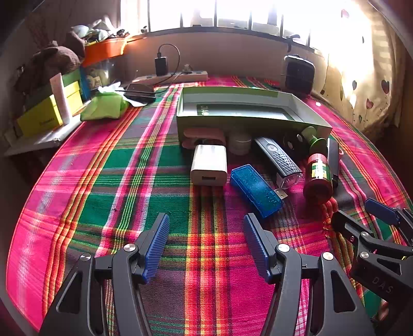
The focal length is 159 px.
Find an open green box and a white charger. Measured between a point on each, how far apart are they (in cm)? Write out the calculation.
Open green box: pixel (248, 122), depth ≈ 18.0 cm
White charger: pixel (209, 165), depth ≈ 14.2 cm
Offset in the image plane ≈ 7.4 cm
Depth offset = 18.0 - 14.2 = 3.8 cm
Total distance = √(offset in the image plane² + depth offset²) = √(7.4² + 3.8²) = 8.3 cm
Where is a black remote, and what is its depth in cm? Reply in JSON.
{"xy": [276, 157], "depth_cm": 14.9}
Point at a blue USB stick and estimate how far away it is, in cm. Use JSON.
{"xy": [254, 190], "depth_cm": 13.1}
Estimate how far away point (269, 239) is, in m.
0.080
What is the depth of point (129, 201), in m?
0.137
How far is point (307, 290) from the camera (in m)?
0.079
